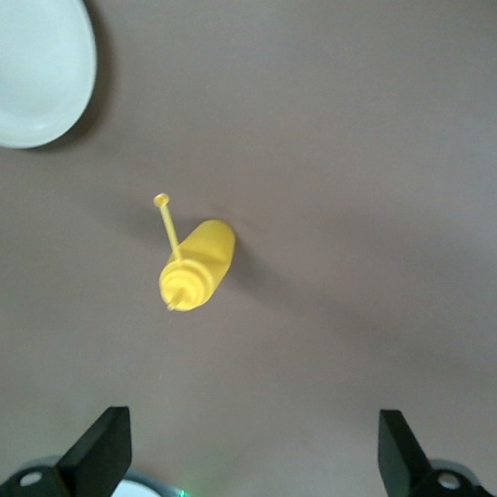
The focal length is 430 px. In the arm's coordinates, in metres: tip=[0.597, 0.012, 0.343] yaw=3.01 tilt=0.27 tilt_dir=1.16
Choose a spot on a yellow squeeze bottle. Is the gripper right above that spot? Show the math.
Yellow squeeze bottle: pixel (199, 262)
Going straight down, the gripper lands at: (295, 206)
Error right in the image ≈ -0.084 m
Error up in the image ≈ -0.024 m
Image right, in the arm's axes = (cos(yaw), sin(yaw)) = (cos(3.01), sin(3.01)) = (-0.991, 0.131)
Image up, in the arm's axes = (-sin(yaw), cos(yaw)) = (-0.131, -0.991)
Move = error right × image right + error up × image up = -0.084 × (-0.991, 0.131) + (-0.024) × (-0.131, -0.991) = (0.086, 0.013) m
New position = tip + move = (0.597, 0.012) + (0.086, 0.013) = (0.683, 0.025) m
Length of the move = √(0.086² + 0.013²) = 0.087 m
Lined up (within 0.02 m)? 0.087 ≥ 0.02, so no
